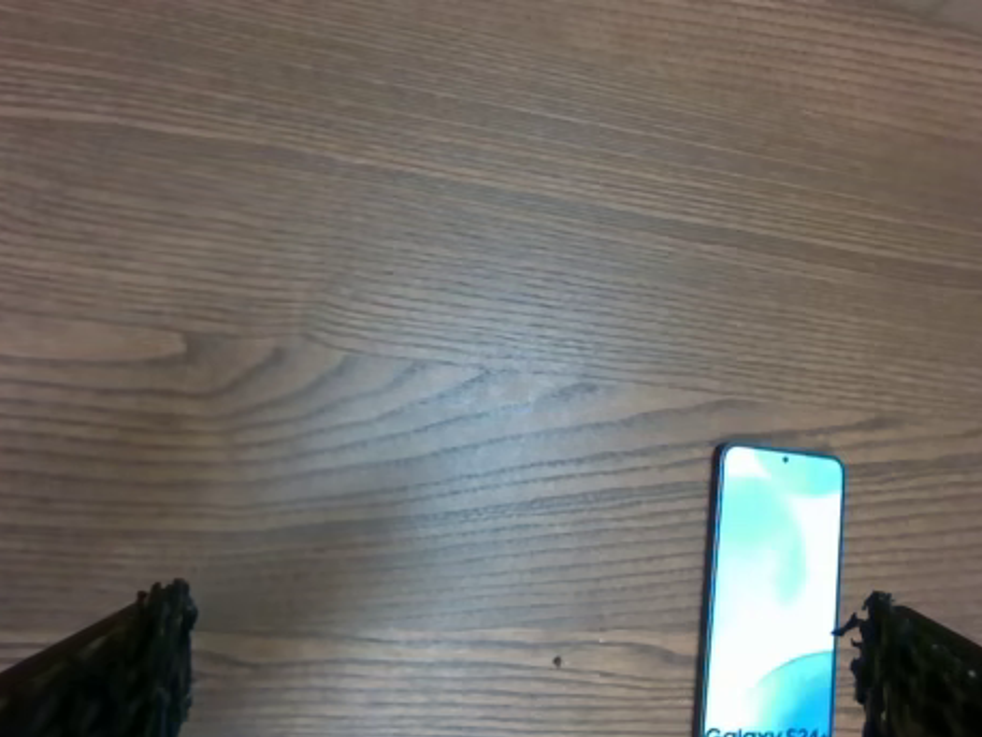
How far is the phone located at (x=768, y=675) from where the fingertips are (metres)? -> 0.301
